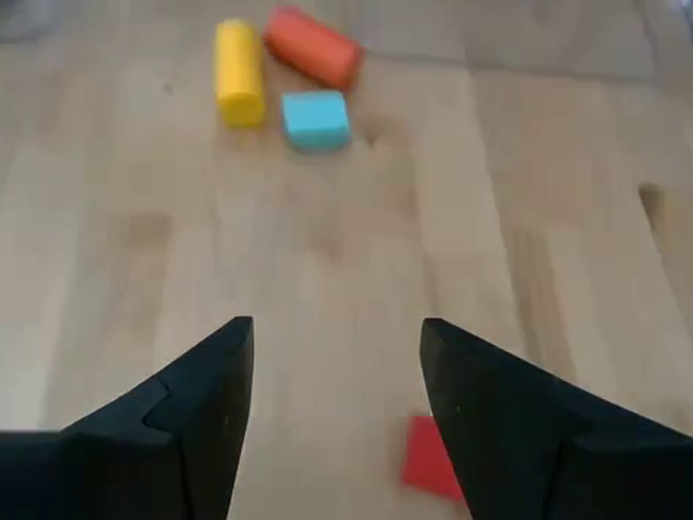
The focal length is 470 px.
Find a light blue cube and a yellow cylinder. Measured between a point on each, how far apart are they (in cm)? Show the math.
Light blue cube: pixel (315, 119), depth ≈ 27.2 cm
Yellow cylinder: pixel (238, 71), depth ≈ 27.3 cm
Gap across the image ≈ 5.3 cm
Depth gap = 27.3 − 27.2 = 0.1 cm
Total distance = √(gap across the image² + depth gap²) = √(5.3² + 0.1²) = 5.3 cm
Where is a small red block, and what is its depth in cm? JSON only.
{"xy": [425, 461], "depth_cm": 19.7}
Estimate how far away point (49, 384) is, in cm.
21.9
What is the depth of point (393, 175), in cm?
28.1
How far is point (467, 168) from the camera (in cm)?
28.7
